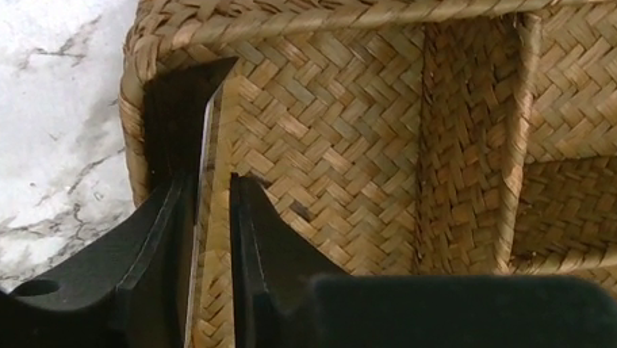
Identify whether the woven straw basket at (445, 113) is left or right of the gripper in the image.

Right

Project the fingertip-to-woven straw basket vector onto the approach axis: how long is it?

3.4 centimeters

